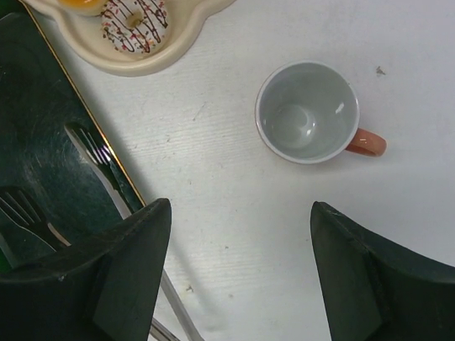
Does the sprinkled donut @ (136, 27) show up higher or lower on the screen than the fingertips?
higher

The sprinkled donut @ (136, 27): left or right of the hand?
left

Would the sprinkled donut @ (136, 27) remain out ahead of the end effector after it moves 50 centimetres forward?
no

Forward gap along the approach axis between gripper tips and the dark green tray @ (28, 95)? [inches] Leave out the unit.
8.3

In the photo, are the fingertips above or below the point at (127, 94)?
below

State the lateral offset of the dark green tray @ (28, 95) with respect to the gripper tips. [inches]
left: 9.4

